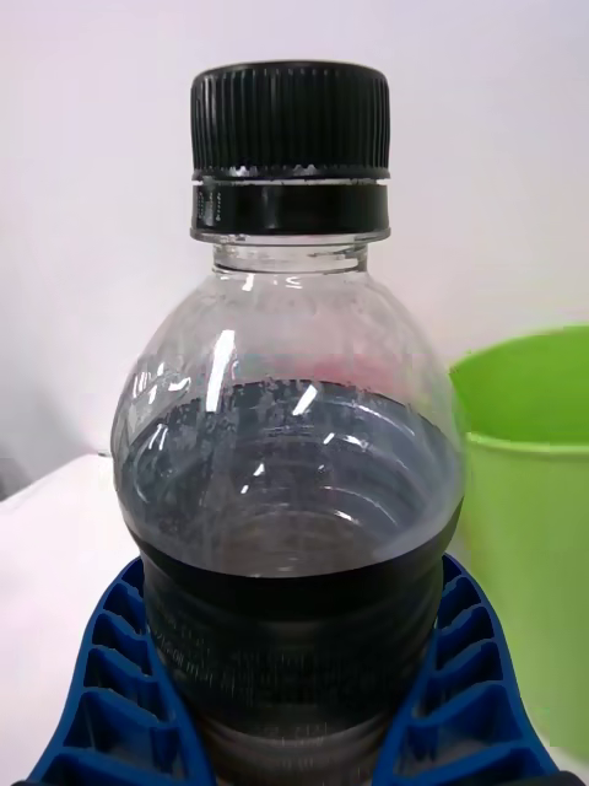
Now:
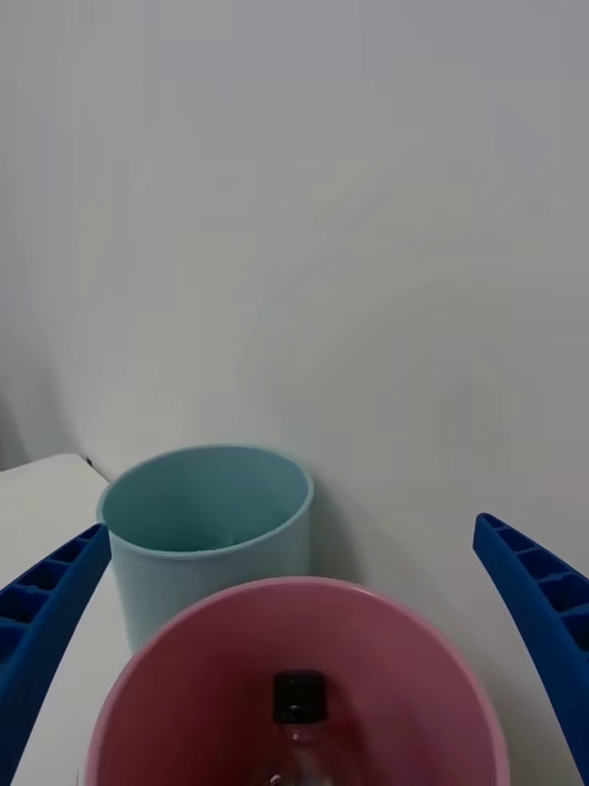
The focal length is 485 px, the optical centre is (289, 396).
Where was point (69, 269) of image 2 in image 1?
[46, 292]
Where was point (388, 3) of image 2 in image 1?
[227, 24]
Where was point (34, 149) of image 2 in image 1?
out of view
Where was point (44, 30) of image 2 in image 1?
out of view
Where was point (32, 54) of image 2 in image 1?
out of view
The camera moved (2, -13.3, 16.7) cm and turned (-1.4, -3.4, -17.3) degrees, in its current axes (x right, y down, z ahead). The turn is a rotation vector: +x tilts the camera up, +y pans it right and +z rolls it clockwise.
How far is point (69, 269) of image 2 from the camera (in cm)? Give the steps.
In image 1: (46, 292)
Lens distortion: small
Without the rotation = (46, 292) rotated by (1.4, 3.4, 17.3) degrees = (121, 220)
Shift in x = 121 − 69 = 52 px
Pixels from centre = 121 − 289 = -168 px
Depth = (focal length × move right − pixels from centre × move ahead) ÷ shift = (485 × 2 − (-168) × 16.7) ÷ 52 = (970 − (-2805.6)) ÷ 52 = 3775.6 ÷ 52 = 72.6 cm
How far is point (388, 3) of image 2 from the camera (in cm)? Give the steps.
In image 1: (227, 24)
Lens distortion: too large to triangulate
Estimated depth ≈ 26.7 cm
